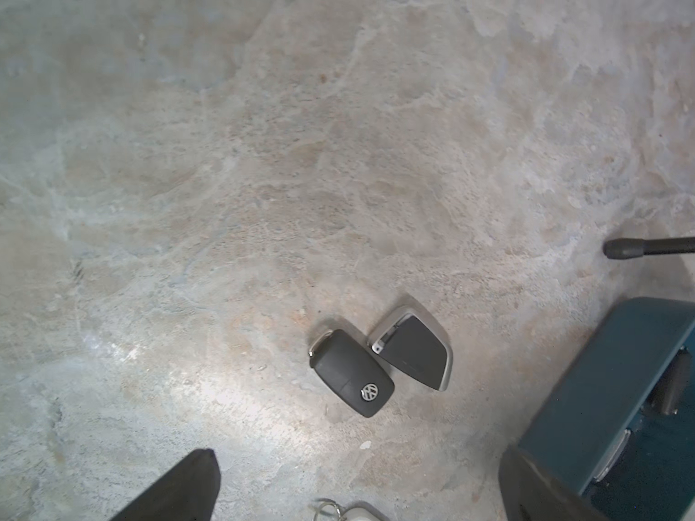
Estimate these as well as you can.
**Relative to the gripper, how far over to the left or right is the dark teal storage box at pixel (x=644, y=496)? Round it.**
11in right.

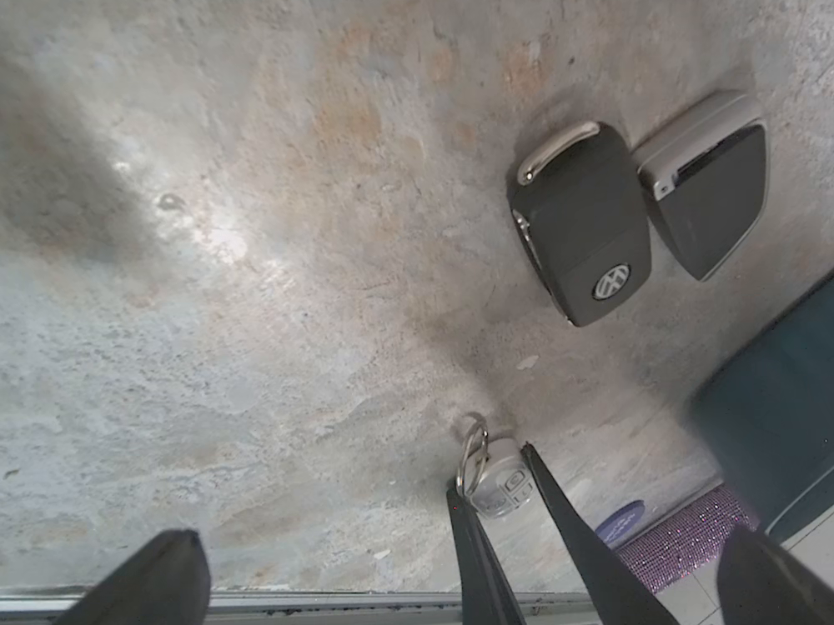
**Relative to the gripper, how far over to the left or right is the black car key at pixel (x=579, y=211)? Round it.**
1in right.

